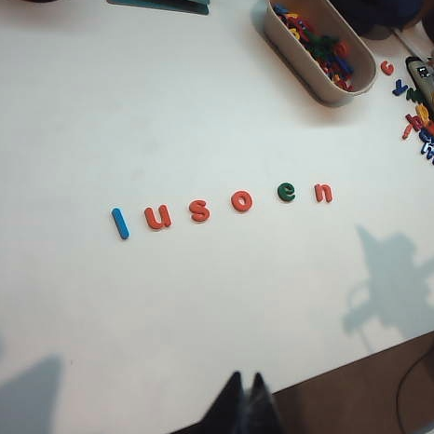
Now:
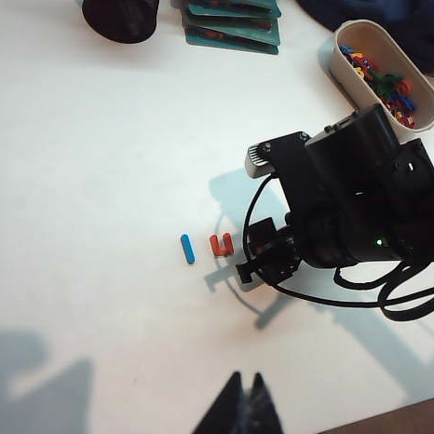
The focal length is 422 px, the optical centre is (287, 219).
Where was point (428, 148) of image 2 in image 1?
[366, 112]
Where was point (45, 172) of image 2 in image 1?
out of view
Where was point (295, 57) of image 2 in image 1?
[227, 17]
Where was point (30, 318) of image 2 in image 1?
out of view
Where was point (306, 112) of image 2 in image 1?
[242, 76]
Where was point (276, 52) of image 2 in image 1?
[206, 12]
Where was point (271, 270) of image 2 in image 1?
moved
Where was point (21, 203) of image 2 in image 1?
out of view
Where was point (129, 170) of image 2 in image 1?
[49, 142]
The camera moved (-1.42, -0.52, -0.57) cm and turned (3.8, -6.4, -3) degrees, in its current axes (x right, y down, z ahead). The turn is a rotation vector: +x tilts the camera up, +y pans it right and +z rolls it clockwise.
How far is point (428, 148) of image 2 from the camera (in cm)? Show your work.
Match in image 1: (366, 112)
Lens distortion: small
Without the rotation = (366, 112) rotated by (-3.8, 6.4, 3) degrees = (419, 144)
Shift in x = 419 - 428 = -9 px, too small to triangulate
Depth by eye ≈ 64.9 cm
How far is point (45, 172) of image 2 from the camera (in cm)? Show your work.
Match in image 1: out of view, so can't triangulate
Depth by eye ≈ 41.3 cm
